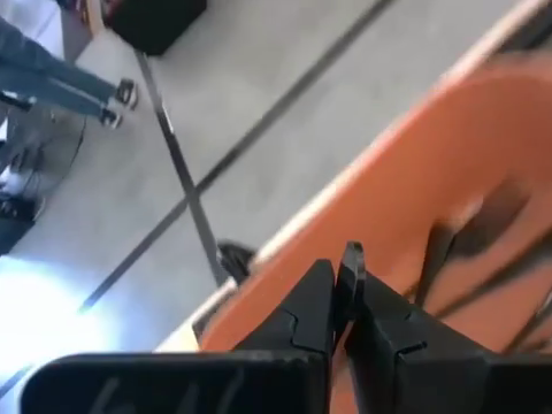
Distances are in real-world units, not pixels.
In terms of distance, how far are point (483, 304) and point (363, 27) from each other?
1.51 meters

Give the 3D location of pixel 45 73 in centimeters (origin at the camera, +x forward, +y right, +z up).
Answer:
(222.9, -132.1, 77.1)

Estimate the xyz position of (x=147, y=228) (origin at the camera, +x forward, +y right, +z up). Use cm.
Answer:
(196.2, -65.5, -11.0)

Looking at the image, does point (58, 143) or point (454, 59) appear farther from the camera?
point (58, 143)

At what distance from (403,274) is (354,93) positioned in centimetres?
126.5

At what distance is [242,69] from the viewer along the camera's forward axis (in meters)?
1.90

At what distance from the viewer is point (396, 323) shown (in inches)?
2.61

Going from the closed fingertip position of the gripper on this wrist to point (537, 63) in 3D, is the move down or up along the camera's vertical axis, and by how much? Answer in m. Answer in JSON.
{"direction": "up", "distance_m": 0.090}

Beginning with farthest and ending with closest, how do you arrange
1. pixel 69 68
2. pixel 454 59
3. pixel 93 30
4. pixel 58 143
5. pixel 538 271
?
pixel 93 30 > pixel 58 143 > pixel 69 68 > pixel 454 59 > pixel 538 271

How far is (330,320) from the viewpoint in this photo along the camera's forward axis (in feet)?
0.23

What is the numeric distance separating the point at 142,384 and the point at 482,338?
0.906 feet

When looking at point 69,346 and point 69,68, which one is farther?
point 69,68

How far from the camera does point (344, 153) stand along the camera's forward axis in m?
1.38

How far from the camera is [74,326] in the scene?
2.12 meters

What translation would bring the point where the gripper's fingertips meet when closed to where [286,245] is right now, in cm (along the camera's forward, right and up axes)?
(14.2, -1.0, -0.6)

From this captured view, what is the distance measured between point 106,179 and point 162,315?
1.07 metres

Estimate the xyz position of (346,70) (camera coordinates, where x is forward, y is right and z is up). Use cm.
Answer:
(149.9, 28.9, 55.4)

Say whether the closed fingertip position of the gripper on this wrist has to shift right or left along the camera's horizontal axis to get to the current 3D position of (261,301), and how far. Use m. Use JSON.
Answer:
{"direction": "left", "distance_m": 0.028}

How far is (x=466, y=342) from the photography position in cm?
6.0

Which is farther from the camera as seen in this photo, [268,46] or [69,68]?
[69,68]

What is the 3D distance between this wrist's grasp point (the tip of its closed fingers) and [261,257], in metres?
0.26

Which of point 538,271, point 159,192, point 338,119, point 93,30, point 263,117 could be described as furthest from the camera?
point 93,30

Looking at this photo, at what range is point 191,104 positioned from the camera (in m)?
2.07

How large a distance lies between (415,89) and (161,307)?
1.41m

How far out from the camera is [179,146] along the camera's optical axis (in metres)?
2.01

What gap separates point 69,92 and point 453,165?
102.27 inches

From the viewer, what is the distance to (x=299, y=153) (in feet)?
4.96
